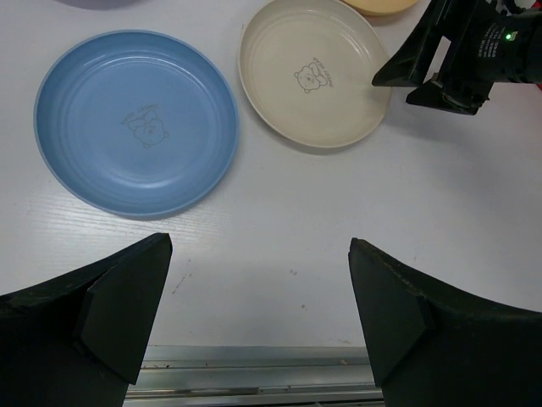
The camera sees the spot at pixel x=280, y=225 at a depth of 15.2 inches.
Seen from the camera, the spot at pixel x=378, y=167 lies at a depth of 16.8 inches.
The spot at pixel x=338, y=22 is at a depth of 17.1 inches.
